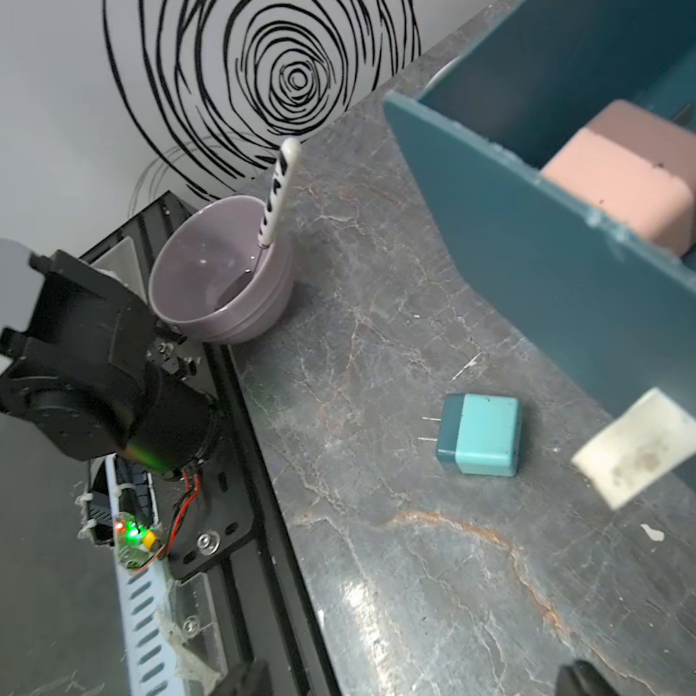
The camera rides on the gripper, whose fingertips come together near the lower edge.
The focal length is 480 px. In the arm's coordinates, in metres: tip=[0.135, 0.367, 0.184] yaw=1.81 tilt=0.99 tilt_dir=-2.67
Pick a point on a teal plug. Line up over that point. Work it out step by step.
Teal plug: pixel (479, 421)
Going straight down, the gripper lands at: (532, 687)
Error right in the picture ≈ -0.012 m
Error up in the picture ≈ 0.128 m
Picture right, in the arm's axes = (cos(yaw), sin(yaw)) = (cos(1.81), sin(1.81)) = (-0.237, 0.972)
Picture up, in the arm's axes = (-sin(yaw), cos(yaw)) = (-0.972, -0.237)
Move = error right * picture right + error up * picture up = -0.012 * (-0.237, 0.972) + 0.128 * (-0.972, -0.237) = (-0.122, -0.042) m
New position = tip + move = (0.135, 0.367) + (-0.122, -0.042) = (0.013, 0.325) m
Distance to move = sqrt((-0.122)^2 + (-0.042)^2) = 0.129 m
Already lined up (within 0.02 m)? 0.129 >= 0.02, so no
